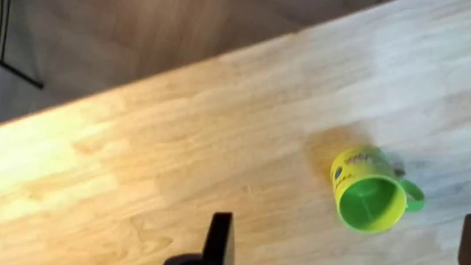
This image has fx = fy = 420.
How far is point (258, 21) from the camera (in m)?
1.25
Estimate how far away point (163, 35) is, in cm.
127.1
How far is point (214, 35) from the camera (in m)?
1.27
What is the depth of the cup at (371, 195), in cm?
55.8
